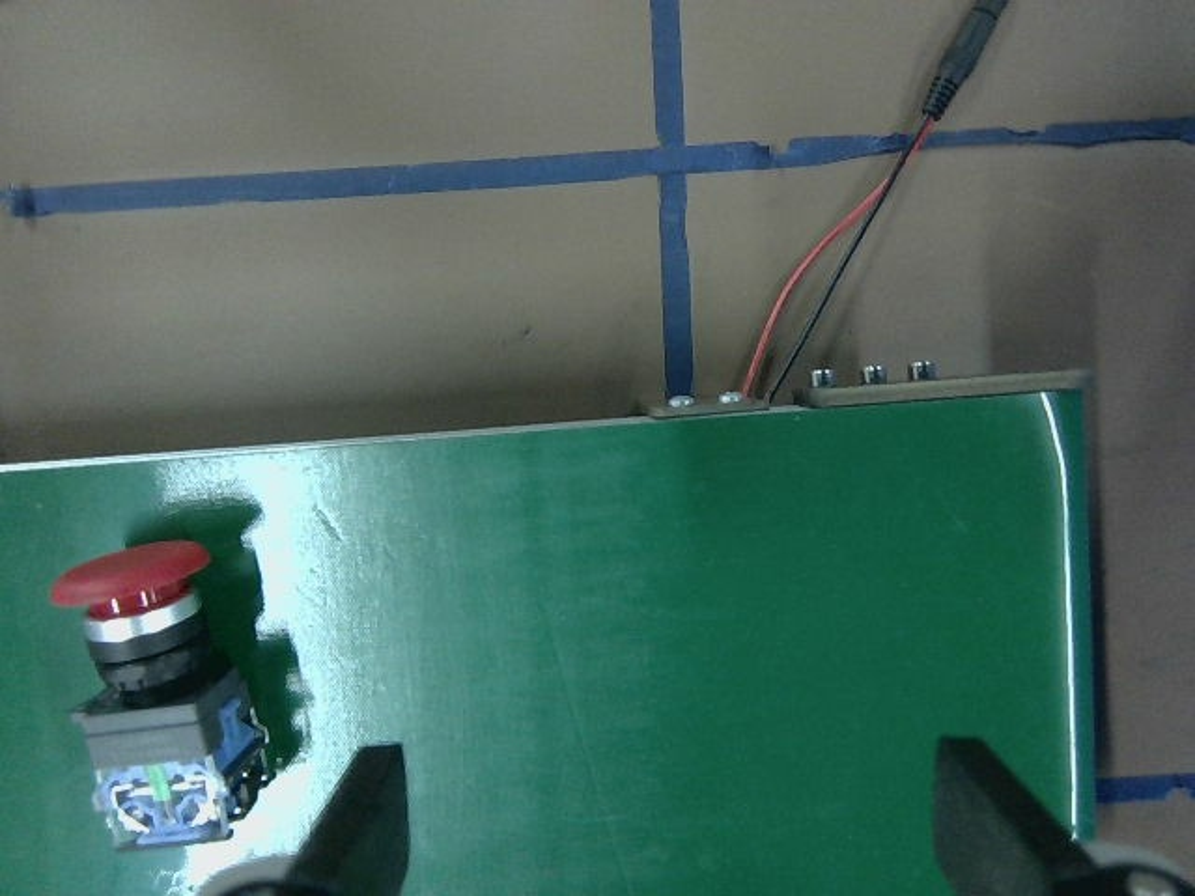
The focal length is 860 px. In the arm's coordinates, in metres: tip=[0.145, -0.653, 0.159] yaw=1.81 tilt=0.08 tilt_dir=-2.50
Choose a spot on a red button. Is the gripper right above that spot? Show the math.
Red button: pixel (139, 579)
Where the gripper would land: (654, 643)
Offset right in the picture ≈ -0.141 m
Offset up in the picture ≈ 0.023 m
Picture right, in the arm's axes = (cos(yaw), sin(yaw)) = (cos(1.81), sin(1.81)) = (-0.237, 0.972)
Picture up, in the arm's axes = (-sin(yaw), cos(yaw)) = (-0.972, -0.237)
Move = offset right * picture right + offset up * picture up = -0.141 * (-0.237, 0.972) + 0.023 * (-0.972, -0.237) = (0.011, -0.143) m
Target = tip + move = (0.145, -0.653) + (0.011, -0.143) = (0.156, -0.796) m
Length of the move = sqrt(0.011^2 + (-0.143)^2) = 0.143 m
Lined up (within 0.02 m)? 0.143 >= 0.02, so no
